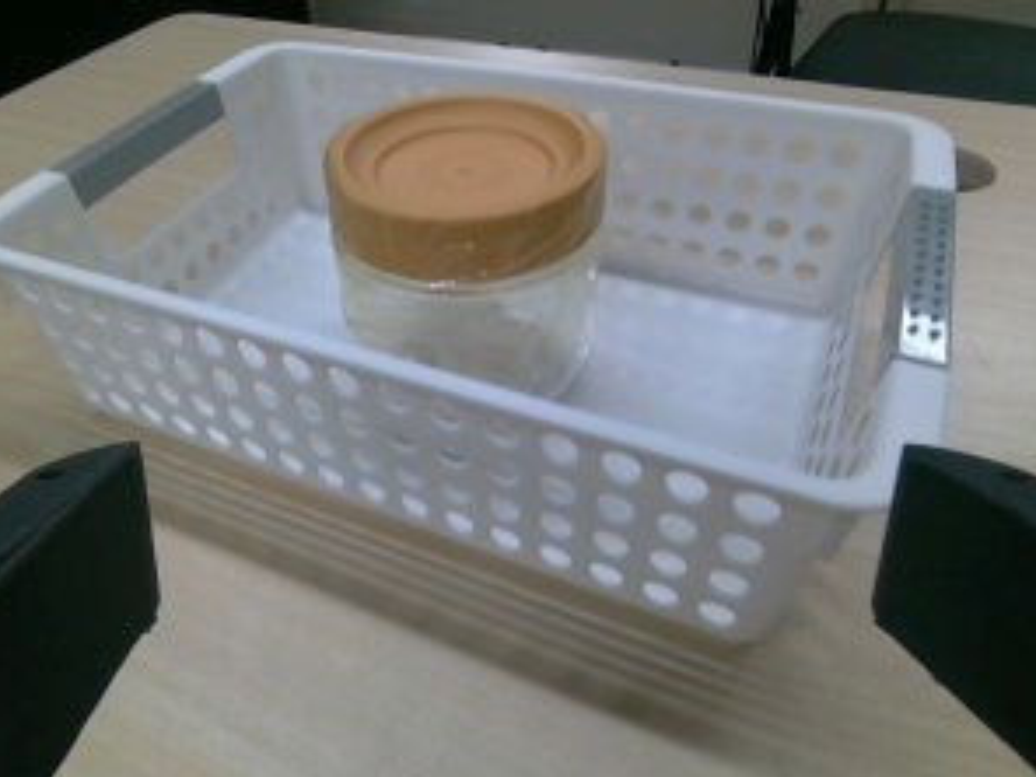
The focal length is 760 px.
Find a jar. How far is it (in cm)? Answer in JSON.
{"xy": [463, 246], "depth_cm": 19.2}
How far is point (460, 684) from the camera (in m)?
0.195
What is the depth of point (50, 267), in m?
0.211
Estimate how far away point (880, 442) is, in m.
0.146
